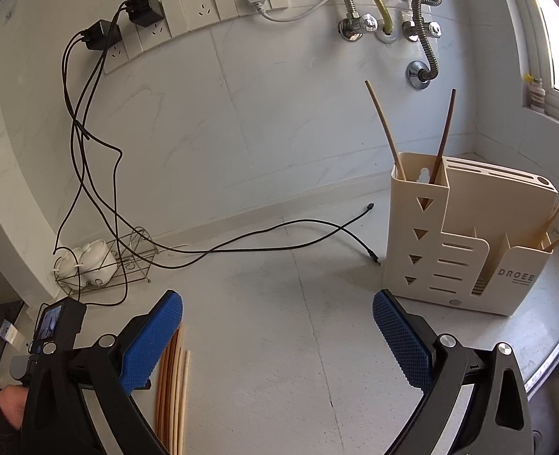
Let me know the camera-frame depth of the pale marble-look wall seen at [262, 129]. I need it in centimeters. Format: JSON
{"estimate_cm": 39.6}
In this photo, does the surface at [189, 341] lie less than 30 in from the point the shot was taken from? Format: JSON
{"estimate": true}
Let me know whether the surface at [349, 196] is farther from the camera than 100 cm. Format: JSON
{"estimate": false}
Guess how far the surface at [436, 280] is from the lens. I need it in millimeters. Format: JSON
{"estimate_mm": 225}
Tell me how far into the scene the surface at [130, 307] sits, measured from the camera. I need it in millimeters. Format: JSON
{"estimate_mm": 374}
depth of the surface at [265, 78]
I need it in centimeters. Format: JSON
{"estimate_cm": 34.3}
